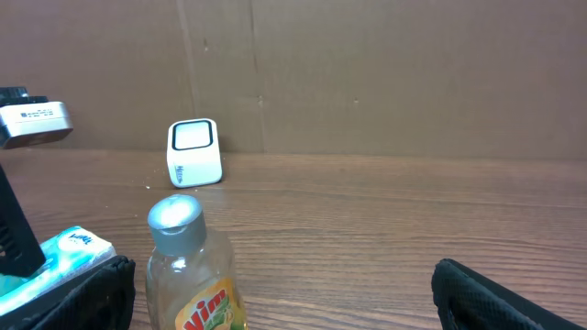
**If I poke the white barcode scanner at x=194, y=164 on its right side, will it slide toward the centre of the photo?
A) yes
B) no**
B) no

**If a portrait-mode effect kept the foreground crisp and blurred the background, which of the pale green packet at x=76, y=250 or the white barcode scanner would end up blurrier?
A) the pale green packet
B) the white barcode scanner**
B) the white barcode scanner

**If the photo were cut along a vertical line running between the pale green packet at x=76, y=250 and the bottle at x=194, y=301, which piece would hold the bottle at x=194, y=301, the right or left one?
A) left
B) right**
B) right

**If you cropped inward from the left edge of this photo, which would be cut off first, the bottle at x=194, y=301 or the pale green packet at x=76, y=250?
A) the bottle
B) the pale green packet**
B) the pale green packet

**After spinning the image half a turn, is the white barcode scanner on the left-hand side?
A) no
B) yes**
A) no

